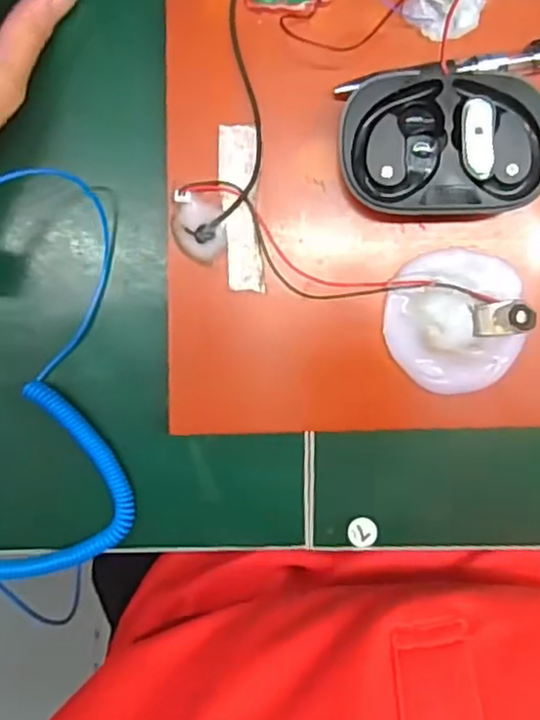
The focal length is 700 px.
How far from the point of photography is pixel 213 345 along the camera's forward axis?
317mm

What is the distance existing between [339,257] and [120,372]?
0.115m

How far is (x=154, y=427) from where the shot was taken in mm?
336

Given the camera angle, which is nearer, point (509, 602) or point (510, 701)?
point (510, 701)

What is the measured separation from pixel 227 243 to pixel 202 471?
0.351 feet

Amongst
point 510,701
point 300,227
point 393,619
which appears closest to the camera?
point 510,701

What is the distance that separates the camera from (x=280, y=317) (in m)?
0.314

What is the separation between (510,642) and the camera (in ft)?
0.878

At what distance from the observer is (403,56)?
0.973ft

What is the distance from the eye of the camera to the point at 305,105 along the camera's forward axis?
11.86 inches

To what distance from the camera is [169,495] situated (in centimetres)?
33.8

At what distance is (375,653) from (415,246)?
0.529 feet

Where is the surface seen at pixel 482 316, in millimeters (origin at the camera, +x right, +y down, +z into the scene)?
(91, -19, 289)

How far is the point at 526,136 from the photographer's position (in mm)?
268

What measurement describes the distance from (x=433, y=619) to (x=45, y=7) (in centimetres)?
30.7

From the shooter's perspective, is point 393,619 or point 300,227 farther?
point 300,227

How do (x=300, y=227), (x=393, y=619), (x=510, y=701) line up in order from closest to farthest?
(x=510, y=701), (x=393, y=619), (x=300, y=227)

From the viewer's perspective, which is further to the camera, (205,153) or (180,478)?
(180,478)

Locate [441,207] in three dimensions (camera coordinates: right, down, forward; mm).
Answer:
(71, -64, 277)

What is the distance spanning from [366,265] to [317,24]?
11.2 cm

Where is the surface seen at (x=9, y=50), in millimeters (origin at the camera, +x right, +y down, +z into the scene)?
(-113, -135, 298)

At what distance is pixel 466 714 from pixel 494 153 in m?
0.206

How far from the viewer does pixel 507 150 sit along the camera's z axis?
268mm
